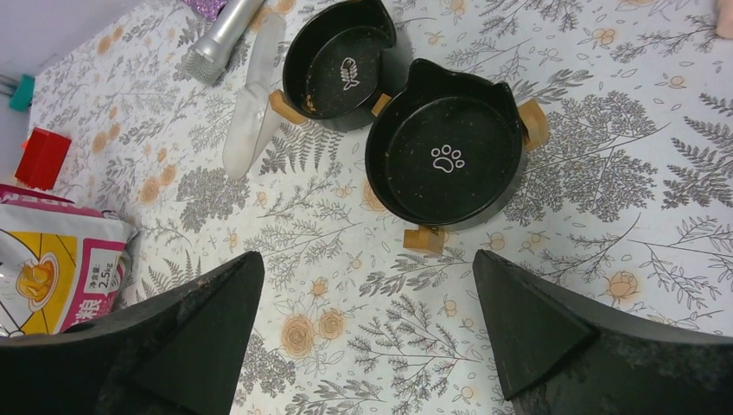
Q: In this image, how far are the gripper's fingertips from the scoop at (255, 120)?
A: Approx. 376 mm
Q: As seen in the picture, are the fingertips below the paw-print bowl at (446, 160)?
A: Yes
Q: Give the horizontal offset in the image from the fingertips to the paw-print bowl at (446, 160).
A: Right: 66 mm
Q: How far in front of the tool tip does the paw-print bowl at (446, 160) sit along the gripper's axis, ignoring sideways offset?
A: Approx. 159 mm
